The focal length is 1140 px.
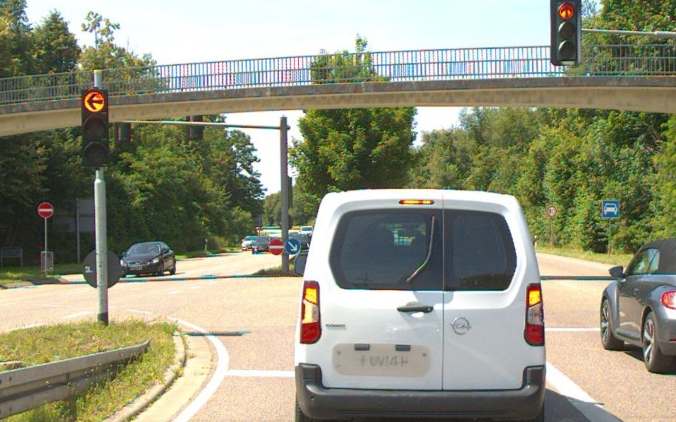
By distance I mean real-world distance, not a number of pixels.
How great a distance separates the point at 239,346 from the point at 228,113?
27640mm

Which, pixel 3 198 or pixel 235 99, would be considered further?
pixel 3 198

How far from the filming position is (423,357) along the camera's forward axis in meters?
7.65

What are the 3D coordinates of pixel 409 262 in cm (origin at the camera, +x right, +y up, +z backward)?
(49, -33, -773)

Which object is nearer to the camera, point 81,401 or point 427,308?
point 427,308

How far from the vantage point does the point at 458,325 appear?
7.59 m

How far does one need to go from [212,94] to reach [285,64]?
113 inches

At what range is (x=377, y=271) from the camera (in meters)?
9.31

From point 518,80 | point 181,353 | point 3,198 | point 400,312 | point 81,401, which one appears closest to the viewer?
point 400,312

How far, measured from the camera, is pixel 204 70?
40.7 metres

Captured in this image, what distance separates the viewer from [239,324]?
19295 millimetres

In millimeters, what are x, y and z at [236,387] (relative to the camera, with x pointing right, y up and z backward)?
(-984, -1650, -11234)

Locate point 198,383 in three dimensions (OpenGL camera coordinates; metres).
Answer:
(-1.41, -1.67, -11.66)

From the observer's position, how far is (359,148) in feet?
162

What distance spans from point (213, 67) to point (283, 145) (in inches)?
174

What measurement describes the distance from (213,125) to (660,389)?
3441 centimetres

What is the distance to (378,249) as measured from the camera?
7.72m

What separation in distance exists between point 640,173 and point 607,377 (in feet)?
155

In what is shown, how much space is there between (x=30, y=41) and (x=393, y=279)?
242ft

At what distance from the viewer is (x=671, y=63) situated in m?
39.6

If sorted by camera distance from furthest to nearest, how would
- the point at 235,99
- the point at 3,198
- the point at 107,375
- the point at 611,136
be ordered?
1. the point at 3,198
2. the point at 611,136
3. the point at 235,99
4. the point at 107,375

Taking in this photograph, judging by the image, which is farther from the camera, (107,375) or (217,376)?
(217,376)

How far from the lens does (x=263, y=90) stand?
39.8 metres
